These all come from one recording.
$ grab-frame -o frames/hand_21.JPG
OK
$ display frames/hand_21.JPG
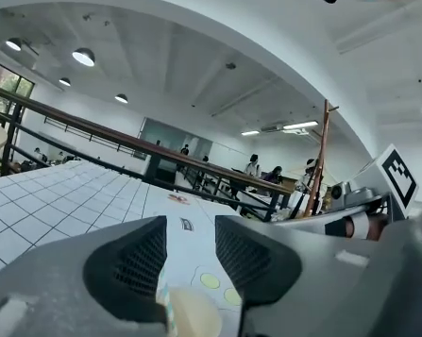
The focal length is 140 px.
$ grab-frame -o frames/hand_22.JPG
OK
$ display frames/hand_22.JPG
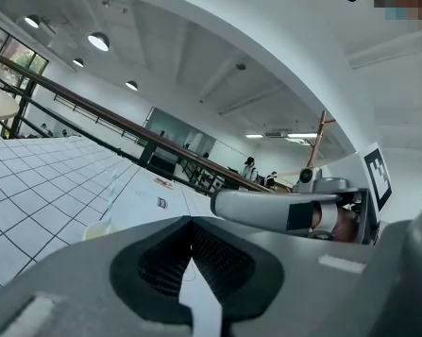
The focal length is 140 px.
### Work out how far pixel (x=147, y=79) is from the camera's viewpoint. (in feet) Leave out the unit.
14.8

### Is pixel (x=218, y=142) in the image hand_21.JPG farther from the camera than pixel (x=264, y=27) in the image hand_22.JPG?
Yes

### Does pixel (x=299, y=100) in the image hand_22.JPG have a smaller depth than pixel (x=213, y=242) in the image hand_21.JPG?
No

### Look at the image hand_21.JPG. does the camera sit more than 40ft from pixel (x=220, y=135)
No

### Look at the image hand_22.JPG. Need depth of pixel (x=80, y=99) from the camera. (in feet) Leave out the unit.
2.3

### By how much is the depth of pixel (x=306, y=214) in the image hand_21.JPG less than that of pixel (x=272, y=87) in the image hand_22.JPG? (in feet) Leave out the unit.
7.7

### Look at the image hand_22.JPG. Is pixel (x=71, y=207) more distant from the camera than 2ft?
No

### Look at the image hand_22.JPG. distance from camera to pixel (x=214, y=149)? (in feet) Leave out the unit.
18.2

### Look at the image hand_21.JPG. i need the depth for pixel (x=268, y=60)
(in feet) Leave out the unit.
3.8

